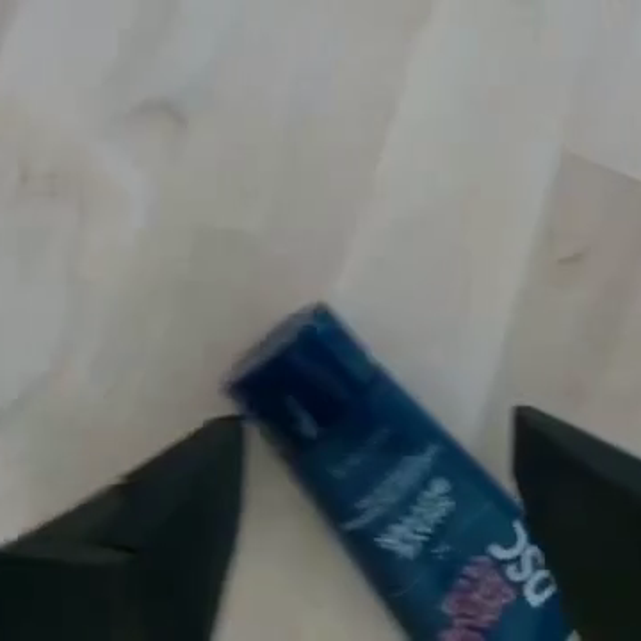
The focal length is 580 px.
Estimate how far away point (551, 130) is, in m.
0.15
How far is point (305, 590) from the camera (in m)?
0.13
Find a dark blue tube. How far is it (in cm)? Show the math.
Position in the image: (392, 485)
Edge pixels: (342, 543), (465, 451)
Size in pixels = √((465 − 342)² + (543 − 451)²) = 154 px
Physical size ≈ 2.9 cm
Distance from the camera = focal length × physical size / size in pixels = 580 × 2.9 / 154 = 10.9 cm
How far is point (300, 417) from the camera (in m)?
0.11
